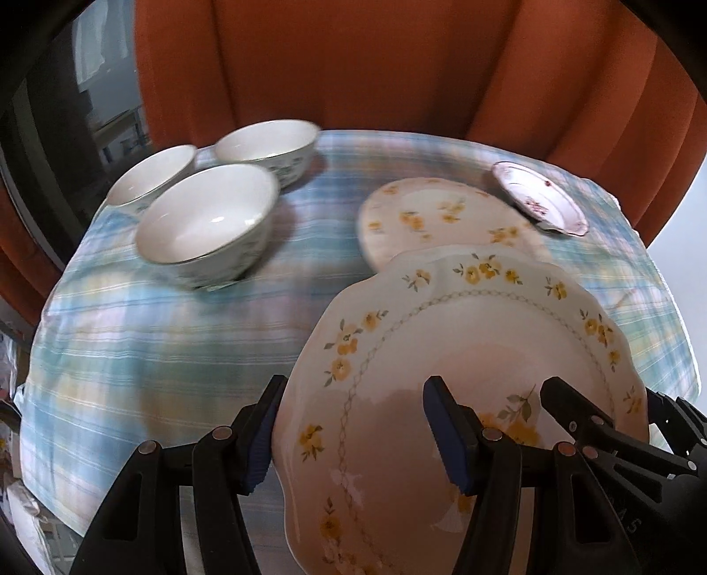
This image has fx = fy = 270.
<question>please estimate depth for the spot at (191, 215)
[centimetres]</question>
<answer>20.6 centimetres.</answer>
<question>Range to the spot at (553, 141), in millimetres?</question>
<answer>400 millimetres.</answer>
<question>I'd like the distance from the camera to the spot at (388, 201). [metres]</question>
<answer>0.244 metres.</answer>
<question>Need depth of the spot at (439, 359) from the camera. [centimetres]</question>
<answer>12.9 centimetres.</answer>
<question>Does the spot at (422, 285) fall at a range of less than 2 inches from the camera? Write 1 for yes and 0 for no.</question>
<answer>0</answer>
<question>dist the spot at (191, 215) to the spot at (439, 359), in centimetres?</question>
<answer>23.5 centimetres.</answer>
